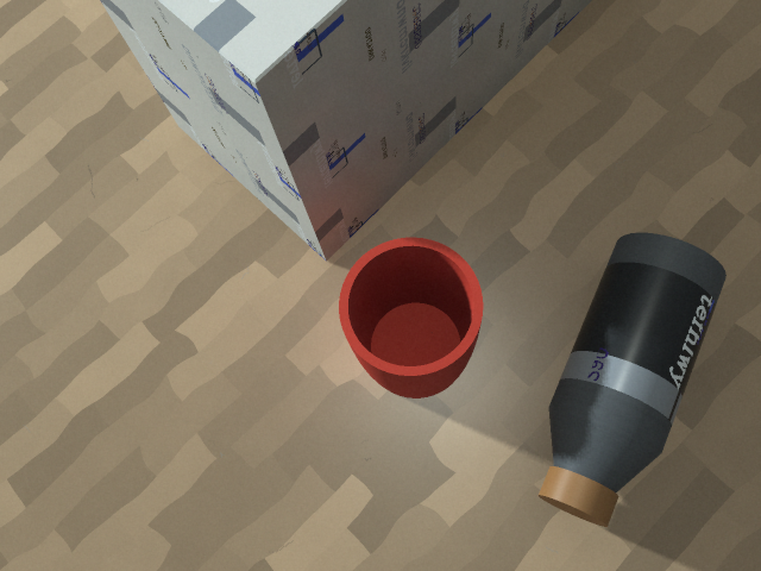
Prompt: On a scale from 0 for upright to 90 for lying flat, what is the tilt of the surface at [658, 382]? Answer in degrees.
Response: 66

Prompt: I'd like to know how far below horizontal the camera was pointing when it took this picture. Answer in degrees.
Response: 72

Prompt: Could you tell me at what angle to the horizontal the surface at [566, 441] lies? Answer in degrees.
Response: 54

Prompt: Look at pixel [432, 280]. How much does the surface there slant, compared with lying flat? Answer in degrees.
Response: 87

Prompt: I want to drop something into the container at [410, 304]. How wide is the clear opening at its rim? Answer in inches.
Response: 2

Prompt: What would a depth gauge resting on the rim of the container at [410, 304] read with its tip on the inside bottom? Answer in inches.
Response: 3

